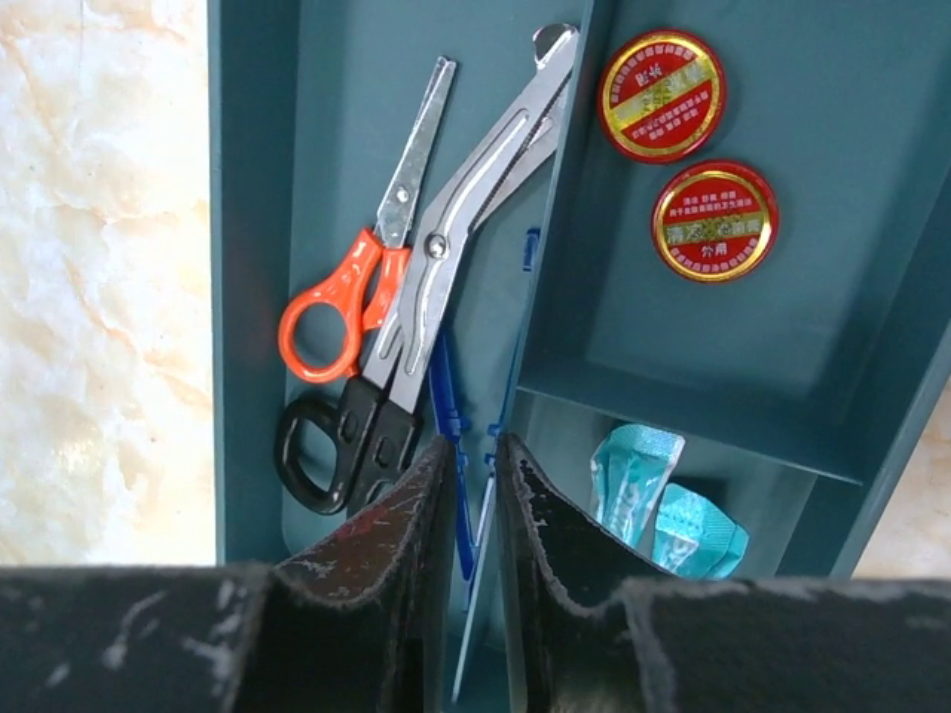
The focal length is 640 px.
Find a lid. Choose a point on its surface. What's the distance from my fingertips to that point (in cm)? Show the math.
Where the fingertips would meet: at (476, 449), depth ≈ 14.9 cm
Lid: at (661, 92), depth ≈ 13.0 cm
Ahead = object depth - fingertip depth = 13.0 - 14.9 = -1.9 cm
Right of the fingertips ≈ 3.8 cm
Down from the fingertips ≈ -7.5 cm
Distance = sqrt(ahead^2 + right^2 + down^2) = sqrt((-1.9)^2 + 3.8^2 + (-7.5)^2) = 8.6 cm
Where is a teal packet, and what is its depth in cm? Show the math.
Location: (700, 538)
Opposite edges: (656, 518), (741, 561)
Apparent size = sqrt((741 - 656)^2 + (561 - 518)^2) = 95 px
Physical size ≈ 2.2 cm
Depth = focal length * physical size / apparent size = 640 * 2.2 / 95 = 14.8 cm
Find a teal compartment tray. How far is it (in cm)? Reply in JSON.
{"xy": [902, 110], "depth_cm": 12.5}
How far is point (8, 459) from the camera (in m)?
0.247
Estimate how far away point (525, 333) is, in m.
0.146
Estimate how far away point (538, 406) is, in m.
0.171
